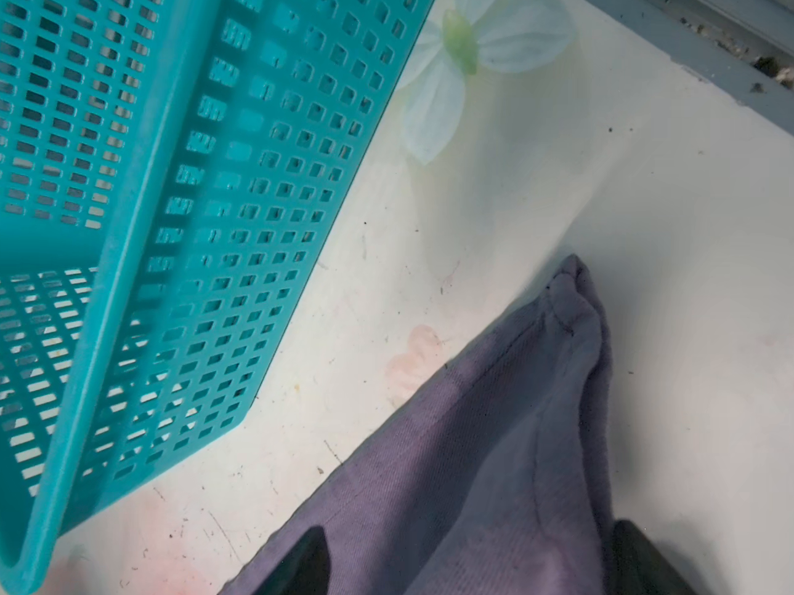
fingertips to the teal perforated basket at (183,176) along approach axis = 3 in.
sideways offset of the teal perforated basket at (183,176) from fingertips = Left 3 in.
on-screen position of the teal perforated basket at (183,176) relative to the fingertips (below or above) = Above.
